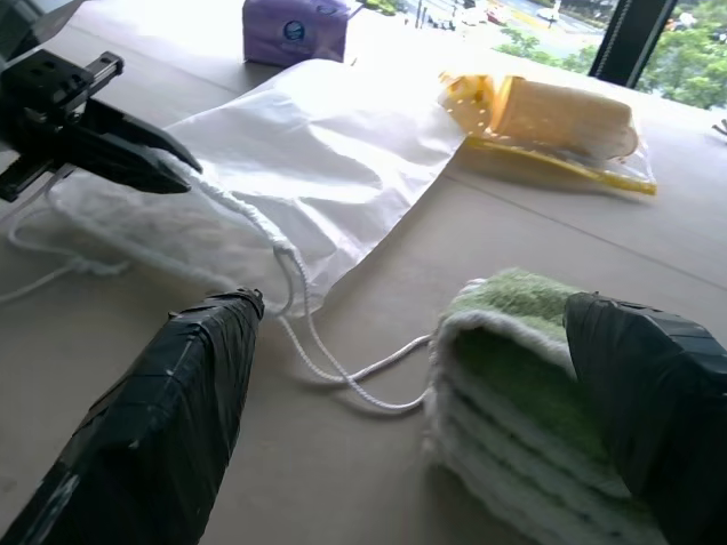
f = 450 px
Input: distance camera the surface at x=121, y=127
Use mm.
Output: 248 millimetres
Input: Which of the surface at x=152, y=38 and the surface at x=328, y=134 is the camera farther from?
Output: the surface at x=152, y=38
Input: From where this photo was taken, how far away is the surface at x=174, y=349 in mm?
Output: 68 millimetres
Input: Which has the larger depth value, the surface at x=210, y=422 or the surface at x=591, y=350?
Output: the surface at x=591, y=350
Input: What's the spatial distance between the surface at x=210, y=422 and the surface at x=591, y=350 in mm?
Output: 74 millimetres
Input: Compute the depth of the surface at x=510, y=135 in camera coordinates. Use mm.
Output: 446 millimetres
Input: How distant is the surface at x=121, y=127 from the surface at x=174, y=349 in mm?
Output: 228 millimetres
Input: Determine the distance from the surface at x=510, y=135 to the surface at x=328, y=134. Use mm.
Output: 203 millimetres
